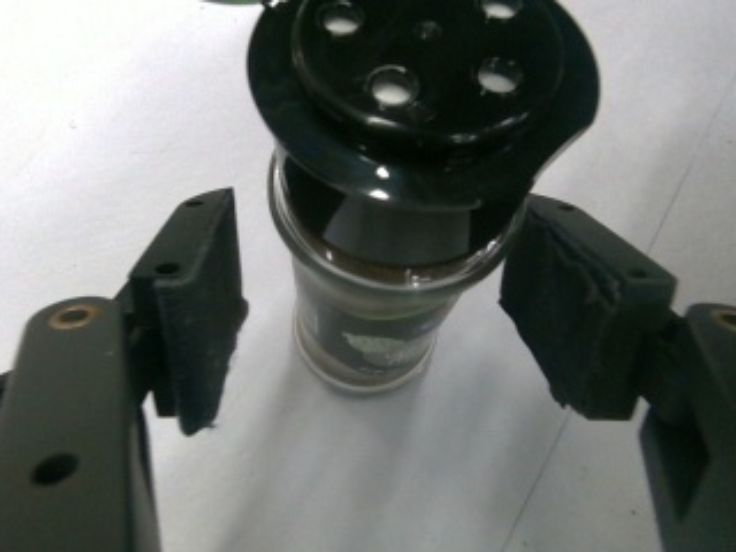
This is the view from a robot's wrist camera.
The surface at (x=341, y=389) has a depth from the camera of six inches.
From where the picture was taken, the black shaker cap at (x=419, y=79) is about two inches away.
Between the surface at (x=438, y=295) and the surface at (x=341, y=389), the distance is three inches.
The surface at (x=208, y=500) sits five inches from the camera.
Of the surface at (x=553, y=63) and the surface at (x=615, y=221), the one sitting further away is the surface at (x=615, y=221).
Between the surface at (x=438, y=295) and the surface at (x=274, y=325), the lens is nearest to the surface at (x=438, y=295).
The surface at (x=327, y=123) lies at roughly two inches from the camera.
